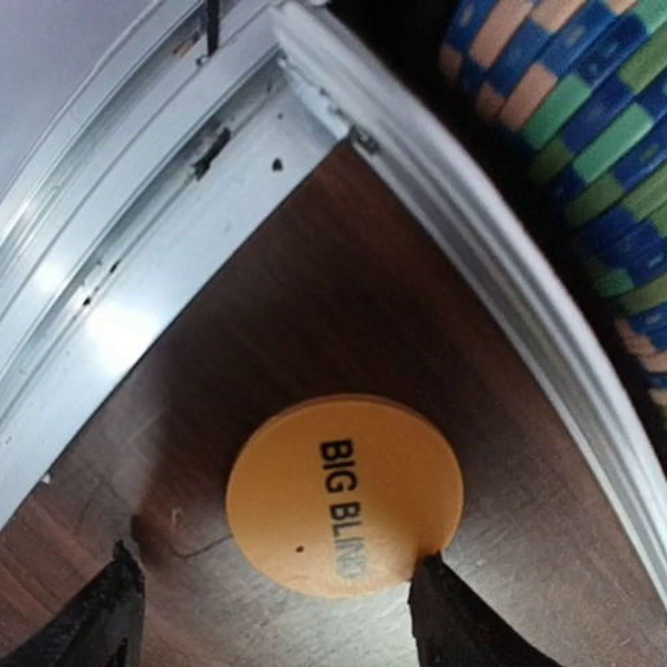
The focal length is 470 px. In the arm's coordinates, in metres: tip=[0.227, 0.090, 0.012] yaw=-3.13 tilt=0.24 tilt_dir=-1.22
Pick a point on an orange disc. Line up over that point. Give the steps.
Orange disc: at (345, 493)
Spot straight below the gripper: (277, 586)
Error right in the image: about 0.013 m
Error up in the image: about 0.025 m
Image right, in the arm's axes = (cos(yaw), sin(yaw)) = (cos(-3.13), sin(-3.13)) = (-1.000, -0.012)
Image up, in the arm's axes = (-sin(yaw), cos(yaw)) = (0.012, -1.000)
Move = error right * image right + error up * image up = 0.013 * (-1.000, -0.012) + 0.025 * (0.012, -1.000) = (-0.013, -0.025) m
New position = tip + move = (0.227, 0.090) + (-0.013, -0.025) = (0.214, 0.065) m
Distance to move = sqrt((-0.013)^2 + (-0.025)^2) = 0.028 m
Lined up to begin with (within 0.02 m)? 0.028 >= 0.02, so no
